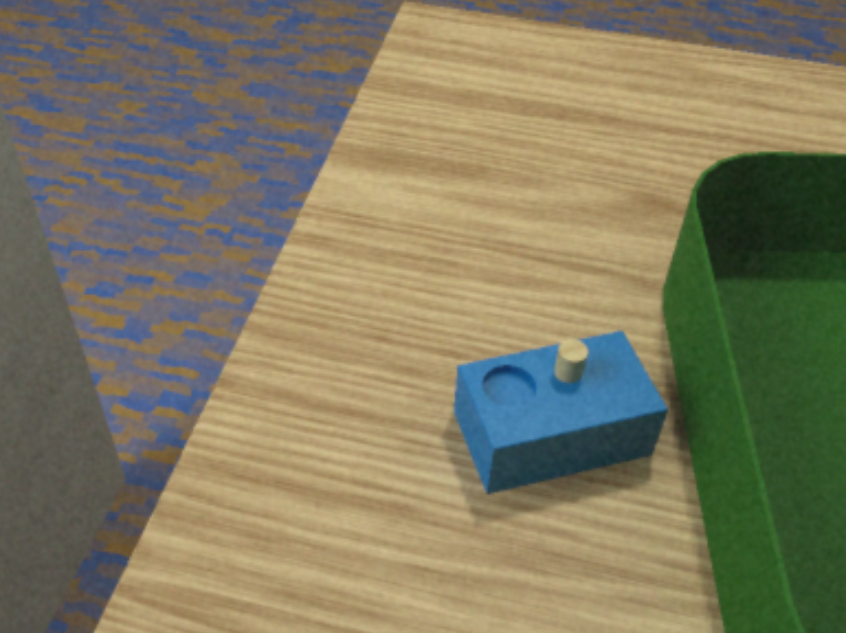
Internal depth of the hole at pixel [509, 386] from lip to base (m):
0.005
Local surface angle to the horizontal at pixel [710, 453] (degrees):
90
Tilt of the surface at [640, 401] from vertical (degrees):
89
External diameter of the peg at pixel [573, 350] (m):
0.012
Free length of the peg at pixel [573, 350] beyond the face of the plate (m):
0.014
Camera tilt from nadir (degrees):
43
